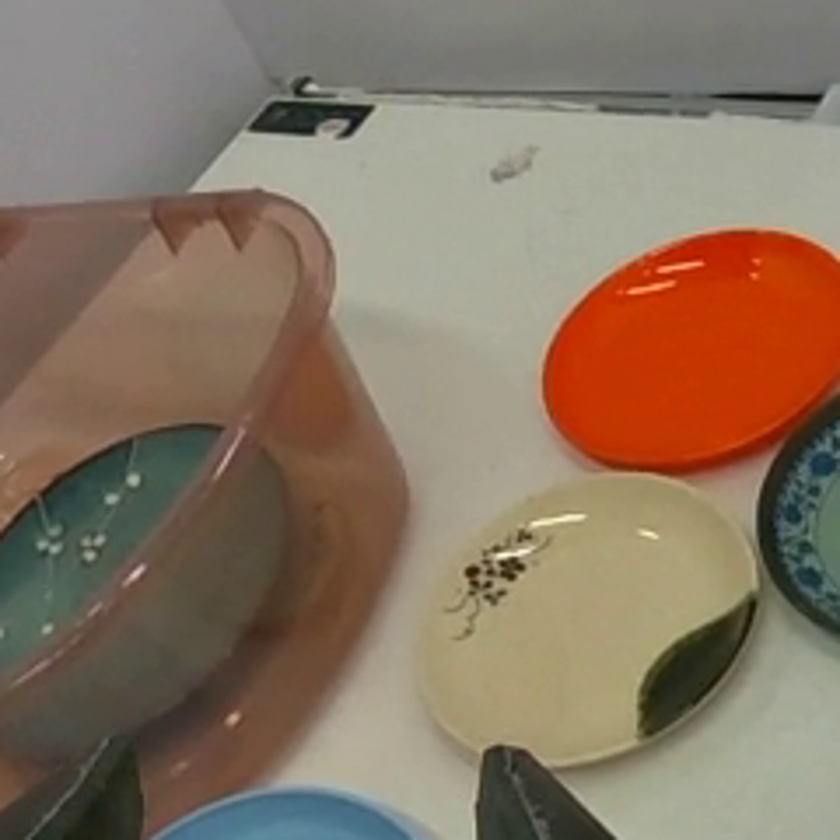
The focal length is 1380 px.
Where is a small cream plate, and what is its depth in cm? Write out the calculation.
Position in the image: (593, 614)
Edge pixels: (464, 743), (704, 502)
Span in pixels = √((704 − 464)² + (743 − 502)²) = 340 px
Actual span ≈ 14.7 cm
Distance = focal length × actual span ÷ span in pixels = 1380 × 14.7 ÷ 340 = 59.7 cm
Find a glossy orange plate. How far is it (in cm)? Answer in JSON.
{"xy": [701, 351], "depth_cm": 65.5}
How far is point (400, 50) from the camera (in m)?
0.936
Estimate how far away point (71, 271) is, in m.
0.731
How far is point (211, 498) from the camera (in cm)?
51.8
